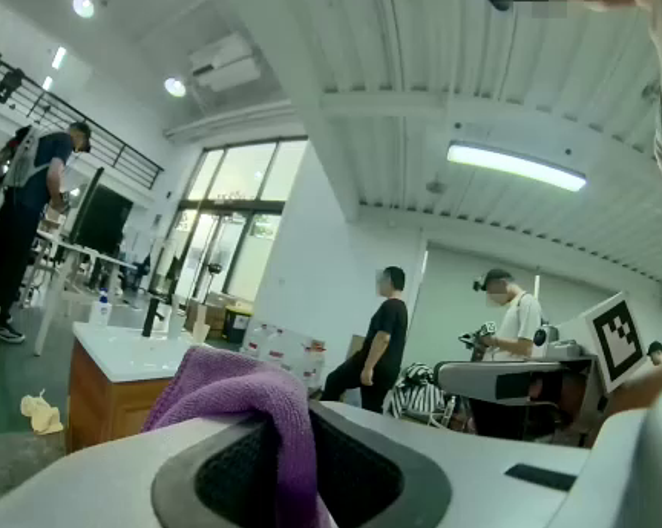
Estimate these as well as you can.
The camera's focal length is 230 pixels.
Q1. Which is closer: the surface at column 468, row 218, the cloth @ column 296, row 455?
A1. the cloth @ column 296, row 455

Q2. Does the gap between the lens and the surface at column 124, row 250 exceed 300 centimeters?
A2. yes

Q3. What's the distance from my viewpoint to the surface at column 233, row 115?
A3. about 186.8 inches

